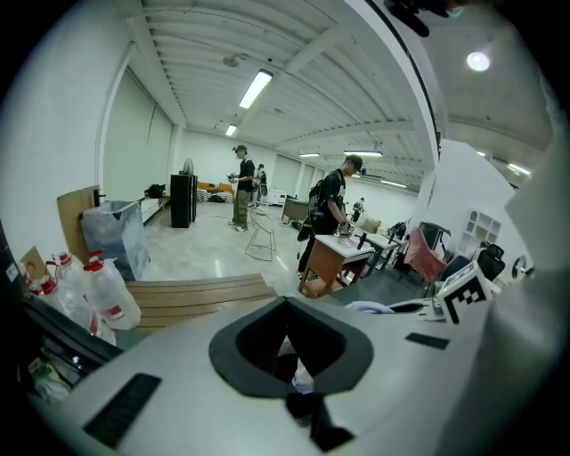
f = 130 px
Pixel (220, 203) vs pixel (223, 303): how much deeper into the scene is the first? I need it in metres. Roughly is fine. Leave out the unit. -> 4.0
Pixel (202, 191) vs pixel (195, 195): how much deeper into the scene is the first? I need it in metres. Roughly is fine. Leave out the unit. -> 1.8
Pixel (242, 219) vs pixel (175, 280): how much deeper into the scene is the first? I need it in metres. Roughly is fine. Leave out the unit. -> 1.7
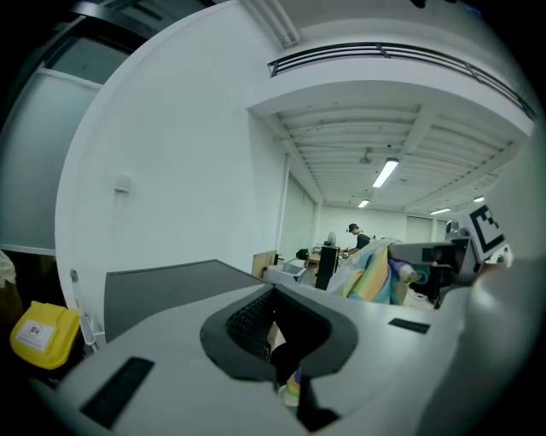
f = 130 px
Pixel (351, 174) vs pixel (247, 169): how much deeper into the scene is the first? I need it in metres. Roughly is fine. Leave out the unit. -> 1.6
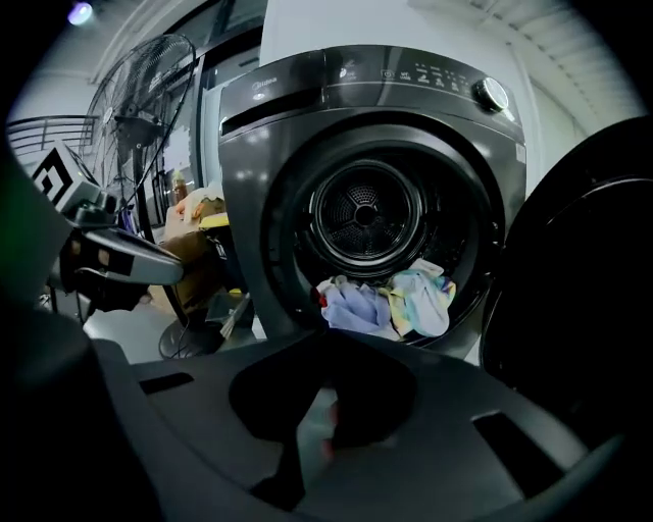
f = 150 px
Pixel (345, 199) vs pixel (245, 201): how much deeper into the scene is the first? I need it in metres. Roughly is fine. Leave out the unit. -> 0.4
